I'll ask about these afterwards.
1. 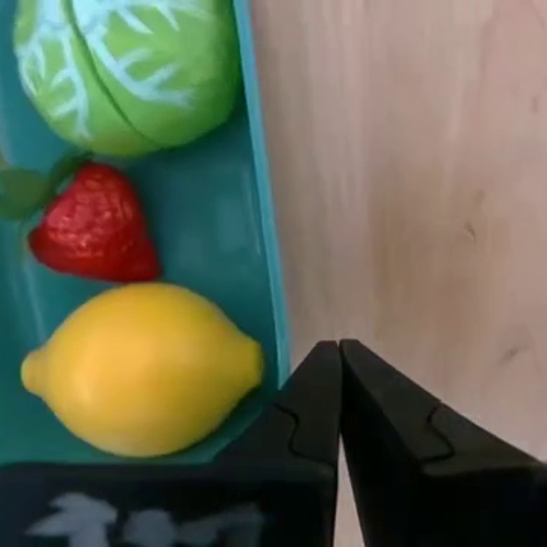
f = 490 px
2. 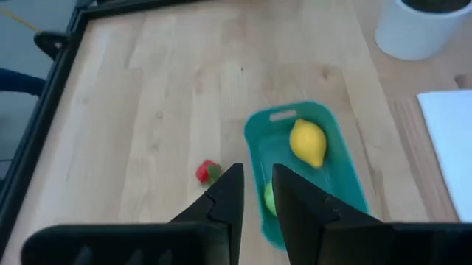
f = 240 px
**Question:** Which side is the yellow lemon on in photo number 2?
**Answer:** right

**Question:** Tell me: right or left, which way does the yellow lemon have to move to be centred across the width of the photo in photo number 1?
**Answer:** right

